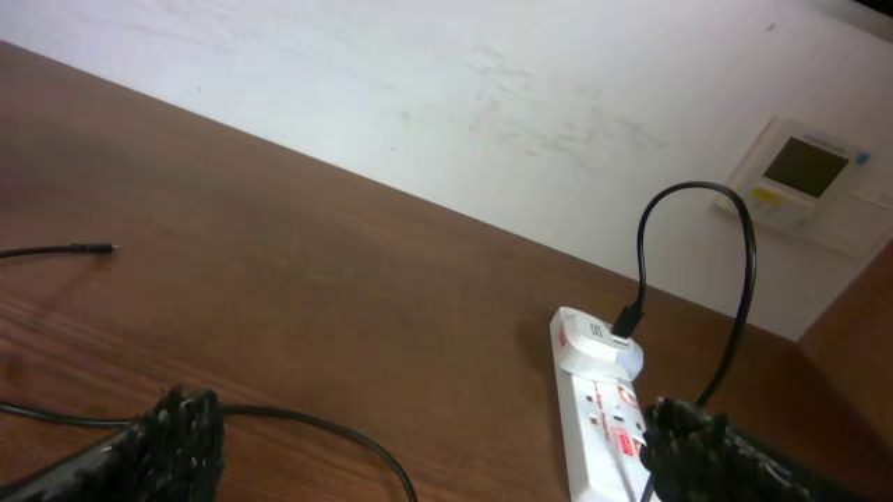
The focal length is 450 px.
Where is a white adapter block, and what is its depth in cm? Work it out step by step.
Location: (596, 356)
Edges: (559, 408), (637, 400)
Size in the image = √((637 - 559)² + (408 - 400)²) = 78 px
Actual size ≈ 6.5 cm
Depth = focal length · actual size / size in the image = 450 · 6.5 / 78 = 37.5 cm
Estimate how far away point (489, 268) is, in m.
0.528
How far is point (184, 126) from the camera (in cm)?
56.3
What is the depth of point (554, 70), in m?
0.535
